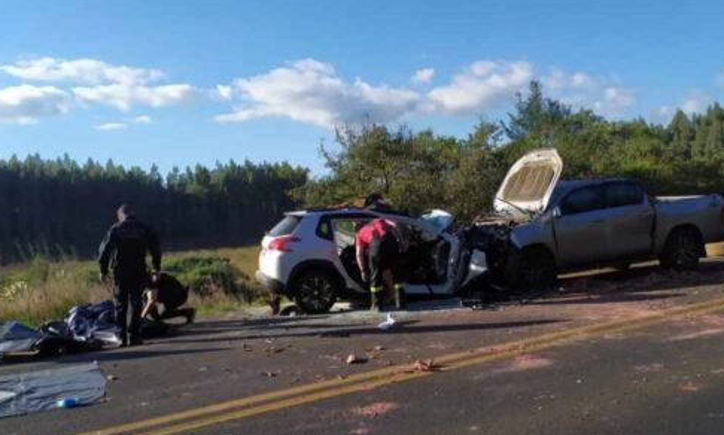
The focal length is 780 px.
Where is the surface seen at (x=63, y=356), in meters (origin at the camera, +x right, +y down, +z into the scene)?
(-3.54, 1.65, 9.53)

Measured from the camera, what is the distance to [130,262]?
1038cm

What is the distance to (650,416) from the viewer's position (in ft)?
17.9

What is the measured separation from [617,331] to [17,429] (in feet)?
19.4

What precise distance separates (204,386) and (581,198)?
7.87 metres

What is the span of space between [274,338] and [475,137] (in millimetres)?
16944

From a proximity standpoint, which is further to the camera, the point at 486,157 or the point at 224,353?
the point at 486,157

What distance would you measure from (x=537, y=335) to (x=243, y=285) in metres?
14.2

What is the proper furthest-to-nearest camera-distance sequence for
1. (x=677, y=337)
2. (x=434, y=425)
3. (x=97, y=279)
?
(x=97, y=279) → (x=677, y=337) → (x=434, y=425)

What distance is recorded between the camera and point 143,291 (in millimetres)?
10950

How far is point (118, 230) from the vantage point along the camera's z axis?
10.4 meters

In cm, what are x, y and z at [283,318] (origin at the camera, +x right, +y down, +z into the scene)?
(-116, 149, 1175)

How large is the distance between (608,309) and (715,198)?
521cm

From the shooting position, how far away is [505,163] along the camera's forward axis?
24.9 metres

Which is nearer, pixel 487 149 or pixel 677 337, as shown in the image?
pixel 677 337

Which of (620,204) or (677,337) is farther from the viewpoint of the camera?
(620,204)

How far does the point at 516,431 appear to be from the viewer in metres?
5.31

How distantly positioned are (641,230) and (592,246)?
1.09 m

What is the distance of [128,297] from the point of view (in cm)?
1036

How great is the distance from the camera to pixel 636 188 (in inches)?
529

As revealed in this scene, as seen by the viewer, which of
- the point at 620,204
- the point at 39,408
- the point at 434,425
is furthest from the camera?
the point at 620,204

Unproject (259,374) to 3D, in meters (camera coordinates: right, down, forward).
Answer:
(-0.97, 1.50, 7.57)

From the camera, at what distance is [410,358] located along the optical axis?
25.6 ft
